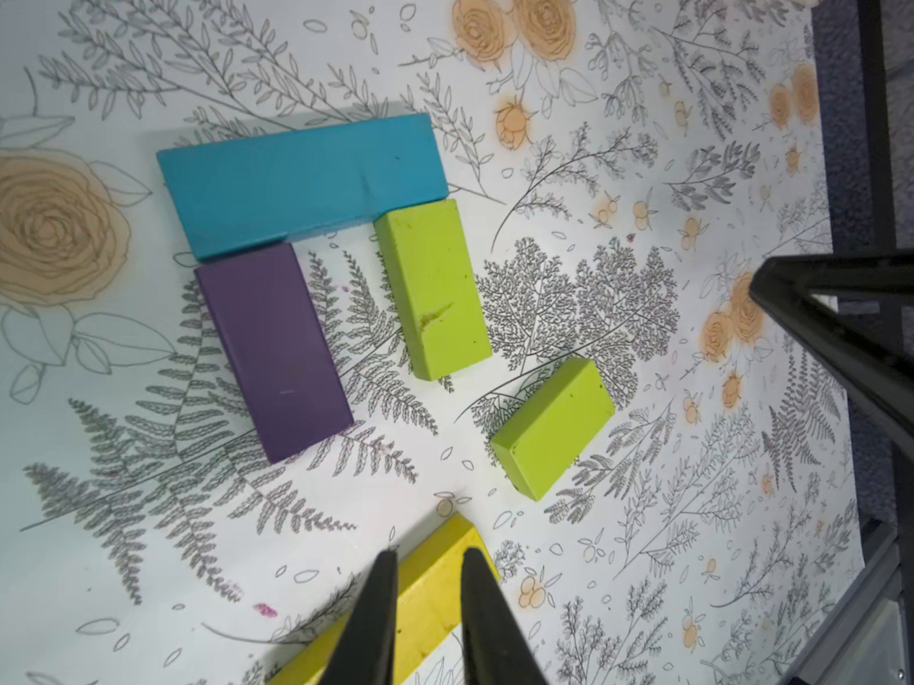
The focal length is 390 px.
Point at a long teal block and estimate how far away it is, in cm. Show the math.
Pixel: (296, 184)
Edge pixels: (176, 207), (437, 147)
Apparent span = sqrt((437 - 176)^2 + (207 - 147)^2) = 268 px
True span: about 8.8 cm
Depth = focal length * true span / apparent span = 390 * 8.8 / 268 = 12.8 cm
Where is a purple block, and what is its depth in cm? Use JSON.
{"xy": [257, 294], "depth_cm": 11.9}
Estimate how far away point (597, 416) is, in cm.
18.6
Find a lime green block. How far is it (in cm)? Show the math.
Pixel: (419, 233)
Edge pixels: (395, 300), (474, 280)
Apparent span = sqrt((474 - 395)^2 + (300 - 280)^2) = 81 px
True span: about 3.1 cm
Depth = focal length * true span / apparent span = 390 * 3.1 / 81 = 14.9 cm
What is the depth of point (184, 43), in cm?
12.2
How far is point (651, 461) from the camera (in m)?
0.224
